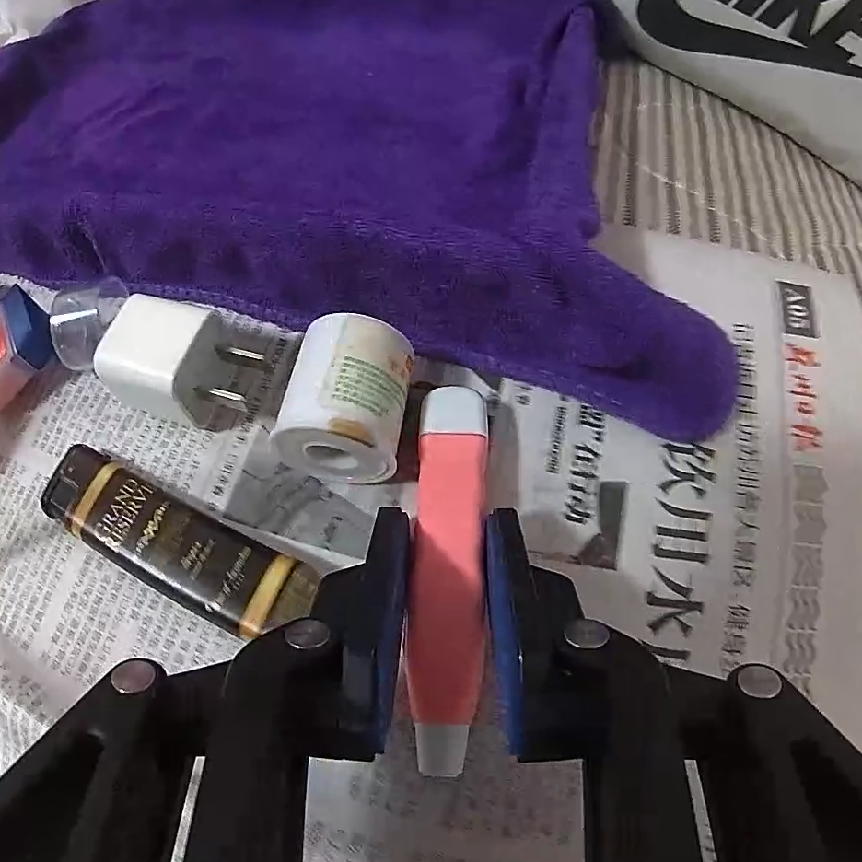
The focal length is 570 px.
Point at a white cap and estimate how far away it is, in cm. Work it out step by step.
Position in the image: (453, 408)
Edges: (421, 410), (486, 412)
Span in the image = sqrt((486 - 421)^2 + (412 - 410)^2) = 65 px
Physical span: about 1.5 cm
Depth = focal length * physical span / span in the image = 570 * 1.5 / 65 = 13.2 cm
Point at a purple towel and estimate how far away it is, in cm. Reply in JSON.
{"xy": [285, 146], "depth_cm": 20.3}
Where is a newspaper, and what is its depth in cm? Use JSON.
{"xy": [729, 550], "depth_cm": 12.4}
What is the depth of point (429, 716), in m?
0.098
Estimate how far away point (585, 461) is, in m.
0.139
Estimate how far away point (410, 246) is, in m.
0.128
